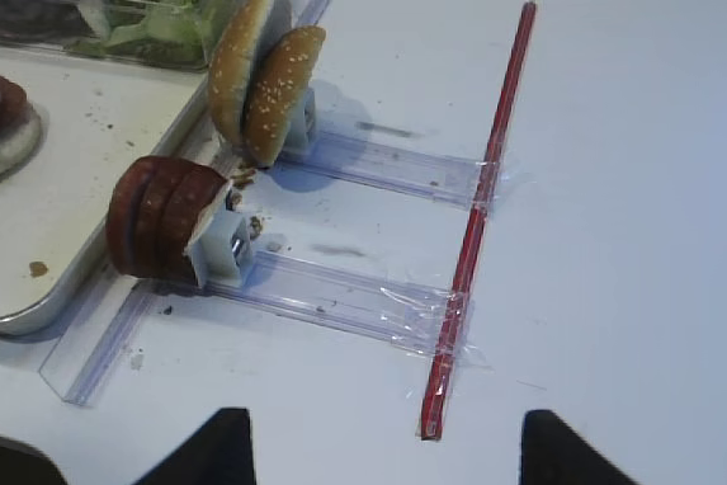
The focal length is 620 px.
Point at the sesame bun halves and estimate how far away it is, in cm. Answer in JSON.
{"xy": [263, 80], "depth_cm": 33.1}
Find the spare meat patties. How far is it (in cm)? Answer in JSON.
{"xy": [164, 219], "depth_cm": 29.7}
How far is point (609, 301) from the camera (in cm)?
34.9
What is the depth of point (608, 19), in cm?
51.6
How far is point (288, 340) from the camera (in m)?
0.324
